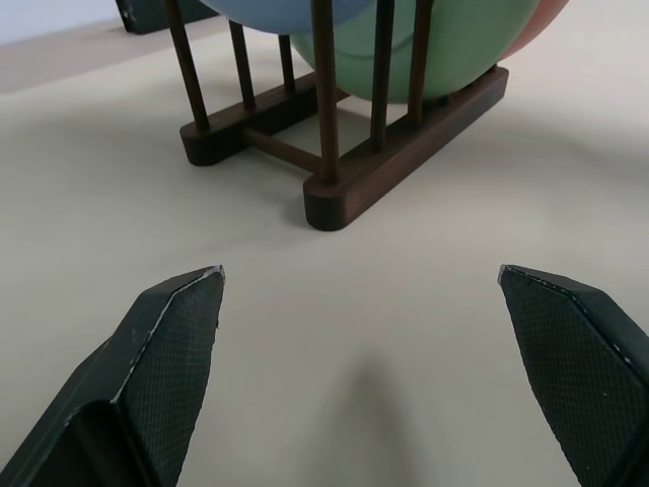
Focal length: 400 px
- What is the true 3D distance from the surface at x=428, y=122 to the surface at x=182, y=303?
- 8.1 inches
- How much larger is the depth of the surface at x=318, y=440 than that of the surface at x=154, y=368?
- 2.1 inches
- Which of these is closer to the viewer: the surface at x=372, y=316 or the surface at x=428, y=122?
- The surface at x=372, y=316
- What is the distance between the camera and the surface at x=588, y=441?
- 2.7 inches
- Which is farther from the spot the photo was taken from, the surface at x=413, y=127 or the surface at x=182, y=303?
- The surface at x=413, y=127
